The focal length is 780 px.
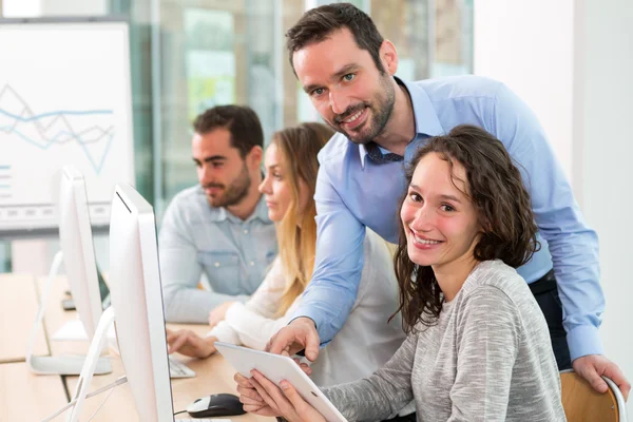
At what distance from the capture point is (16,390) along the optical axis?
6.15ft

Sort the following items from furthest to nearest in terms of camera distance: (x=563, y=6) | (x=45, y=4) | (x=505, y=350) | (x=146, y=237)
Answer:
(x=45, y=4)
(x=563, y=6)
(x=505, y=350)
(x=146, y=237)

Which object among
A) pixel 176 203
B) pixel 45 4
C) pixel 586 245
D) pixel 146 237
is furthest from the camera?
pixel 45 4

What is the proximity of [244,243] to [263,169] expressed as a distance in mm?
348

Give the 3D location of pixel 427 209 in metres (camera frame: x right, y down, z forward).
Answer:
(0.22, 0.00, 1.53)

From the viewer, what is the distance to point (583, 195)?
242cm

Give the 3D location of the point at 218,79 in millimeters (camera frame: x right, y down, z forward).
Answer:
(-609, -820, 4895)

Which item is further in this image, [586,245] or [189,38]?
[189,38]

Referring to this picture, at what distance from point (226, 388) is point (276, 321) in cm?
33

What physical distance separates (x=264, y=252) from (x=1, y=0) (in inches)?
110

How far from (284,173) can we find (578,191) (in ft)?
3.01

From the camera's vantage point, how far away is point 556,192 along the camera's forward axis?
1814 millimetres

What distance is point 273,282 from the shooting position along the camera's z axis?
95.2 inches

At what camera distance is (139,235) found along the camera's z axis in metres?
1.01

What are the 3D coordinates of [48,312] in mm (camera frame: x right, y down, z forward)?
(-932, 353, 2723)

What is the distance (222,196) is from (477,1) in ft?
3.81

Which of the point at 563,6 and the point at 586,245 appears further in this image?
the point at 563,6

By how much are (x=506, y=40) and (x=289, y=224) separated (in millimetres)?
991

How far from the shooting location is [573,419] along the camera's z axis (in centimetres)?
158

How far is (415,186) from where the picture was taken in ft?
5.15

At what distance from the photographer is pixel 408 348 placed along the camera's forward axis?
1695 mm

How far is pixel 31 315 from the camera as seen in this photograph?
271 centimetres
